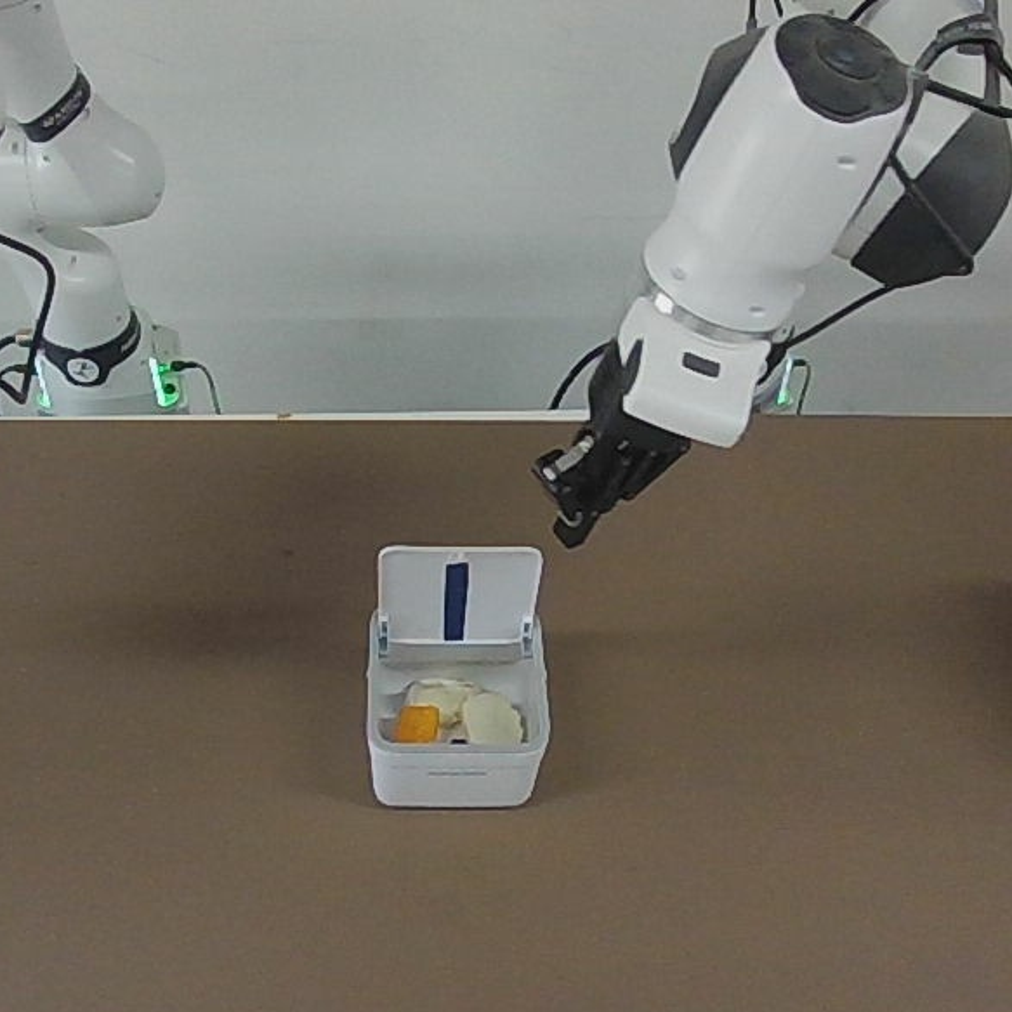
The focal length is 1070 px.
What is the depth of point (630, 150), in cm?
165.7
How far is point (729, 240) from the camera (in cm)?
52.9
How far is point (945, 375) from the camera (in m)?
2.058
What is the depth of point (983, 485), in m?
1.203
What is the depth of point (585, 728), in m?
1.013
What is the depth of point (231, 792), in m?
0.963
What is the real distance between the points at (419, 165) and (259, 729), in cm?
106.3
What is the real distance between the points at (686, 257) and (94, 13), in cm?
125.9
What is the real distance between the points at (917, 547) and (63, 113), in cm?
97.7
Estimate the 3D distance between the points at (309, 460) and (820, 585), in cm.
57.0
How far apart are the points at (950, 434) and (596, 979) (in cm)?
79.0
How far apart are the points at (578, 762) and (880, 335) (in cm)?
137.5
